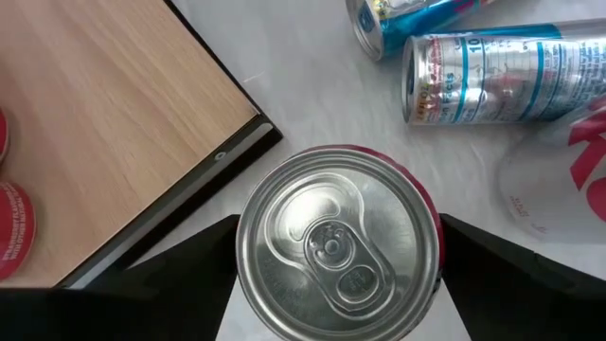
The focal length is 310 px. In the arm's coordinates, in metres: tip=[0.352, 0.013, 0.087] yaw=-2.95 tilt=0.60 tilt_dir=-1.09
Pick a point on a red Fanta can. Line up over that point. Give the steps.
Red Fanta can: at (337, 241)
Where the gripper would land: (334, 227)
Error right in the image ~ 0.003 m
Error up in the image ~ -0.005 m
Image right, in the arm's axes = (cos(yaw), sin(yaw)) = (cos(-2.95), sin(-2.95)) = (-0.982, -0.190)
Image up, in the arm's axes = (-sin(yaw), cos(yaw)) = (0.190, -0.982)
Move = error right * image right + error up * image up = 0.003 * (-0.982, -0.190) + (-0.005) * (0.190, -0.982) = (-0.004, 0.004) m
Target = tip + move = (0.352, 0.013) + (-0.004, 0.004) = (0.348, 0.017) m
Length of the move = sqrt((-0.004)**2 + 0.004**2) = 0.006 m
Already lined up (within 0.02 m)? 0.006 < 0.02, so yes
